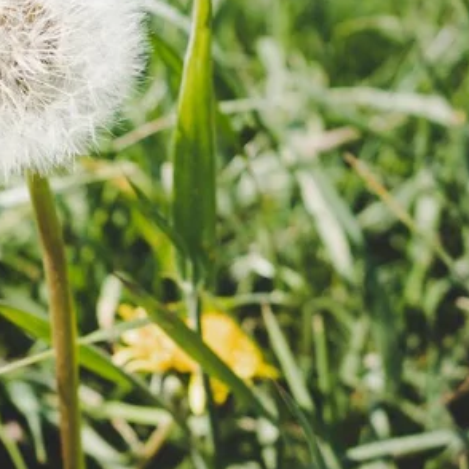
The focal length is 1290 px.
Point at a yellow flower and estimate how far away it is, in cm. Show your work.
Pixel: (173, 358)
Endpoints: (117, 346), (276, 370)
Apparent size = sqrt((276 - 117)**2 + (370 - 346)**2) = 161 px
True size ~ 3.2 cm
Distance from the camera = focal length * true size / apparent size = 1290 * 3.2 / 161 = 25.6 cm
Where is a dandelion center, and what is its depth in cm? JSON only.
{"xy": [8, 51], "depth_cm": 20.2}
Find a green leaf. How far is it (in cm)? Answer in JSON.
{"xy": [198, 134], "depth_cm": 21.4}
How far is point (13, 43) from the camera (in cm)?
20.2
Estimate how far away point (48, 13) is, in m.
0.205
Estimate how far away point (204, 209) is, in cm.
22.2
